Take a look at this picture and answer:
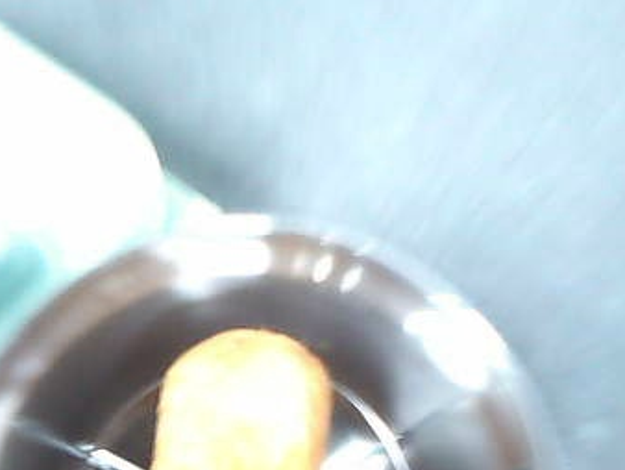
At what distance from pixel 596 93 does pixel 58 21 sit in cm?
26.2

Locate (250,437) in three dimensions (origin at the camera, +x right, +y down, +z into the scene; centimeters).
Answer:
(-1.6, 5.2, 21.0)

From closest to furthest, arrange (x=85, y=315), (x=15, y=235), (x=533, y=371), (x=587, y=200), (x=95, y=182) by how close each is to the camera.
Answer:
(x=85, y=315) < (x=15, y=235) < (x=95, y=182) < (x=533, y=371) < (x=587, y=200)

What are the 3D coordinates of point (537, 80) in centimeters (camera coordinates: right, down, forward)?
(11.0, -7.5, 42.1)

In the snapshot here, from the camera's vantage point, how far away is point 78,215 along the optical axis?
0.899ft

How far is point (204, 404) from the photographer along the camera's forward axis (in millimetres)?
213

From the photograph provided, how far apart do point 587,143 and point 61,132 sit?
25.2 centimetres

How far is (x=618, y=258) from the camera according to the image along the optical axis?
39.2 centimetres

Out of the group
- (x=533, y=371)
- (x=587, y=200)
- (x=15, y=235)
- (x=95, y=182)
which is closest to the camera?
(x=15, y=235)

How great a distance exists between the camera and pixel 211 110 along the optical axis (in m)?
0.396

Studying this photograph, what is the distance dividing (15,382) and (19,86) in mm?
125

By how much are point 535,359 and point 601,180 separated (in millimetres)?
97

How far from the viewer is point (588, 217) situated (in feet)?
1.306

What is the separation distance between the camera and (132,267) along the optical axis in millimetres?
213

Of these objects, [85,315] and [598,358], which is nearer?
[85,315]

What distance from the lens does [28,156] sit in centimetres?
27.6

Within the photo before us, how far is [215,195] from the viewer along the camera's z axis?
0.380 m

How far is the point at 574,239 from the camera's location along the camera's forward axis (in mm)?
393

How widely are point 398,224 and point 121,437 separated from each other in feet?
0.594

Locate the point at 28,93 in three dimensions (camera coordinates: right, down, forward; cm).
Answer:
(-9.6, -4.7, 28.4)

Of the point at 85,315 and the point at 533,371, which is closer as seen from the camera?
the point at 85,315

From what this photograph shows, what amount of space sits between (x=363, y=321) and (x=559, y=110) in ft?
0.772

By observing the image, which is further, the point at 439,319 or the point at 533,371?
the point at 533,371
